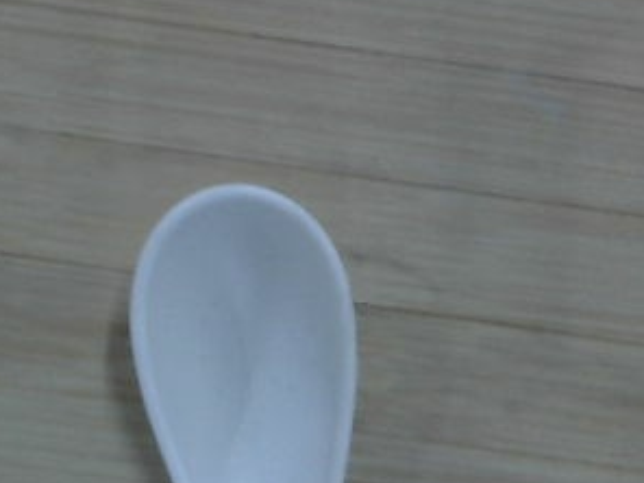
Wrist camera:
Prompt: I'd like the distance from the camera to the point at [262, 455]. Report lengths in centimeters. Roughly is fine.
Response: About 17cm from the camera.

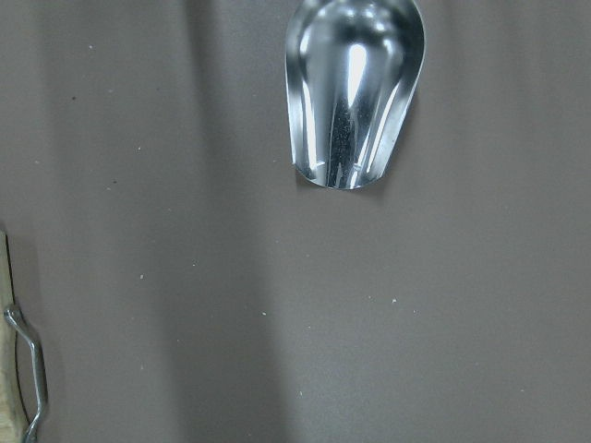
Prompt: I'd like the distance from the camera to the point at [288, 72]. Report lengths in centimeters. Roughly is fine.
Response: About 30cm from the camera.

